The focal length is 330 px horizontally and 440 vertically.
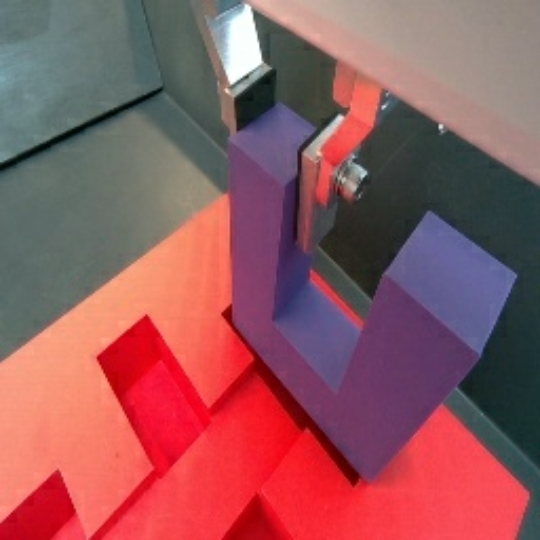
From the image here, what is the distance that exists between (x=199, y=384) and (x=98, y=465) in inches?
2.22

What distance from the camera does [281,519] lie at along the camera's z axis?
0.15 m

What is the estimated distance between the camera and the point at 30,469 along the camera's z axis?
0.518ft

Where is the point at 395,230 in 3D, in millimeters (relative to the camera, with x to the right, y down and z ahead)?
(103, -23, 256)

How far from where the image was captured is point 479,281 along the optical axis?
0.10 m

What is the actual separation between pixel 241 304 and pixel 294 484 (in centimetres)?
7.5

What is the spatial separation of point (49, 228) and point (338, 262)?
0.877ft

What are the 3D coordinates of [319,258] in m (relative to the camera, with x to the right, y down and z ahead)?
(0.051, -0.008, 0.301)

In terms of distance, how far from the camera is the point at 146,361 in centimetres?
22.5

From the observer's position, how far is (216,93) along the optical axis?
13.88 inches

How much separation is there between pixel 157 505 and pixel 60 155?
1.026ft

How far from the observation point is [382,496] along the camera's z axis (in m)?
0.16

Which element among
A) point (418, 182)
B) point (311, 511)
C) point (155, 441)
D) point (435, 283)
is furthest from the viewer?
point (418, 182)

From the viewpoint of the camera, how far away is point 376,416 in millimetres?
141

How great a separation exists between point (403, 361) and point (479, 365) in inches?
6.42

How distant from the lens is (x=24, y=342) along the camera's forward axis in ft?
0.81

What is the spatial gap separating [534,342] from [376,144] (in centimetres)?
14.4

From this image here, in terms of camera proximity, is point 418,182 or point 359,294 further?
point 359,294

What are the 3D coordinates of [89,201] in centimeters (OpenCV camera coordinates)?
(-17.1, -5.0, 32.2)

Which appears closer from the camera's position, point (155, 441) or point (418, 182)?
point (155, 441)

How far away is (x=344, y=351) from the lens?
0.17 m

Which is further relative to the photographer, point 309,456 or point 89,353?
point 89,353

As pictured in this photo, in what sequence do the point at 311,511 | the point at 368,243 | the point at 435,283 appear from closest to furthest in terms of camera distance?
the point at 435,283 → the point at 311,511 → the point at 368,243
